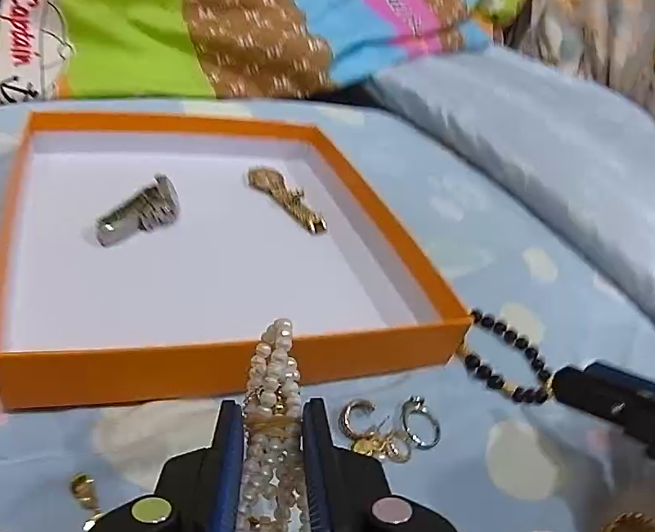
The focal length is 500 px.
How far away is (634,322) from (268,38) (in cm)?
43.9

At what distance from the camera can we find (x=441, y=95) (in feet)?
1.762

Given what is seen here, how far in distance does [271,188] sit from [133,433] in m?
0.195

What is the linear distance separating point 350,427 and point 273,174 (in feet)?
0.634

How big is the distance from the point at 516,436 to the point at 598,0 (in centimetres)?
119.7

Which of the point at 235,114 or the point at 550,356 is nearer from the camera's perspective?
the point at 550,356

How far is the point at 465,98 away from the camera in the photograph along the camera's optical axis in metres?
0.555

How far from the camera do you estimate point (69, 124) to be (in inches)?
11.39

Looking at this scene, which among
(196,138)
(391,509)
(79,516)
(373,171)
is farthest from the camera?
(373,171)

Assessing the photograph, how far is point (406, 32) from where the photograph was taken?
0.633 metres

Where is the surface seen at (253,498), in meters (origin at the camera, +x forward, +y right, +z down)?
(0.116, -0.017, 0.058)

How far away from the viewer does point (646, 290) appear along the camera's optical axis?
1.193 feet

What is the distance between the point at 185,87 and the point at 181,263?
0.955ft

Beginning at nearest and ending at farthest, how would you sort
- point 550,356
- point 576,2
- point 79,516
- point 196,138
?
point 79,516 < point 550,356 < point 196,138 < point 576,2

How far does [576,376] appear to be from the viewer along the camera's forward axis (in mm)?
210

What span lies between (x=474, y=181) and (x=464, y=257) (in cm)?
14.5

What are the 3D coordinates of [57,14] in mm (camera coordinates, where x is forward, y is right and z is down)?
(388, -250, -245)

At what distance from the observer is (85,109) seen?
351mm

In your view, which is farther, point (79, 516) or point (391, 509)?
point (79, 516)

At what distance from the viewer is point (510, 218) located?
416mm

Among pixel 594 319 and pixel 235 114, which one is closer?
pixel 594 319

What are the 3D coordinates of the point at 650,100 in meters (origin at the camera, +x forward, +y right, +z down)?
(0.972, 0.775, -0.391)

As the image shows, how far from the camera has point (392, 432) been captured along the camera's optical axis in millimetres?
204
